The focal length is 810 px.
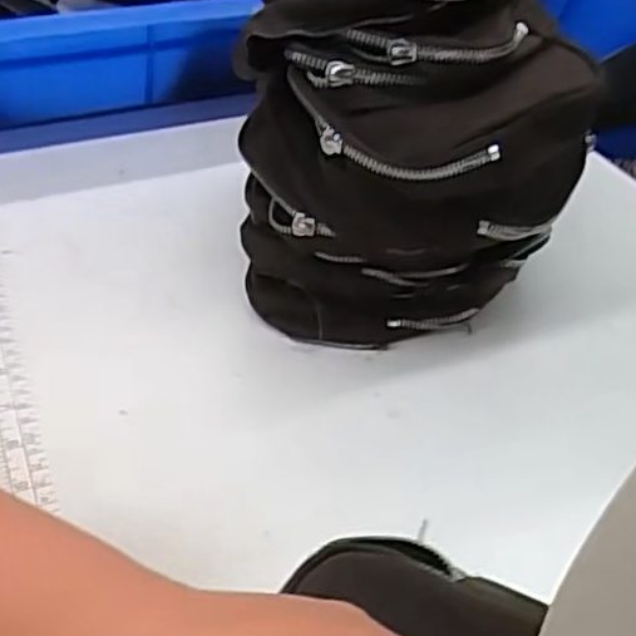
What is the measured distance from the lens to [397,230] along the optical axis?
0.404m

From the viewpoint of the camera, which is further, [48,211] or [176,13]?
[176,13]

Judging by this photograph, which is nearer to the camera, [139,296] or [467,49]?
[467,49]

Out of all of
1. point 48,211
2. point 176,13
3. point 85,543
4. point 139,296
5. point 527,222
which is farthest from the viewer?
point 176,13

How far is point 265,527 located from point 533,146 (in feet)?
0.715

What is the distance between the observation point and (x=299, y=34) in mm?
389

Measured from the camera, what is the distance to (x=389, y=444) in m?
0.377

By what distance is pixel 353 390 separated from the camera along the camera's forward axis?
40.8 cm

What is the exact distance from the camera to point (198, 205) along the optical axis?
52.4 cm

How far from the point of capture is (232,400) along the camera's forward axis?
0.393 m

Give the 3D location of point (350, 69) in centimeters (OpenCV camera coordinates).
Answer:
(1.5, -11.8, 38.1)

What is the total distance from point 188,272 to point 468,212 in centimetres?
16.6

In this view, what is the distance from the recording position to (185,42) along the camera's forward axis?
0.592 meters

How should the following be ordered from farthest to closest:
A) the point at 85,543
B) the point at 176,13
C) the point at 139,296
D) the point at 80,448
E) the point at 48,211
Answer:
the point at 176,13 → the point at 48,211 → the point at 139,296 → the point at 80,448 → the point at 85,543

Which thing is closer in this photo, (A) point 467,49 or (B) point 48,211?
(A) point 467,49

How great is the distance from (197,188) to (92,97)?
134 mm

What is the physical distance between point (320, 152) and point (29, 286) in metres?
0.187

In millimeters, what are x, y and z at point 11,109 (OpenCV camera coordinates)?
(-222, -151, 581)

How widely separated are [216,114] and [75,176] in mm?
130

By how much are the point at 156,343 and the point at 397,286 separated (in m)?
0.131

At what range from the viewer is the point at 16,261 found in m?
0.472

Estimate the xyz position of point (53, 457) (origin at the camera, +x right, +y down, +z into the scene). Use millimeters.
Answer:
(-119, 63, 365)

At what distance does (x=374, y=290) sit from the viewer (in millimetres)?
435
